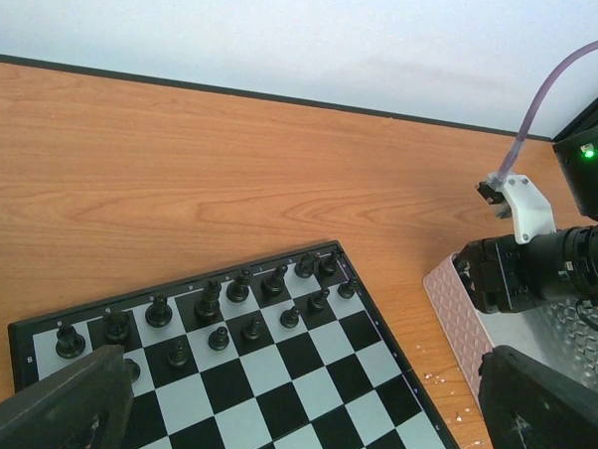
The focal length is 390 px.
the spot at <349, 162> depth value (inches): 19.9
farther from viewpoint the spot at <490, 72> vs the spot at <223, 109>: spot at <490, 72>
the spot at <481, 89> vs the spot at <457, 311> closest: spot at <457, 311>
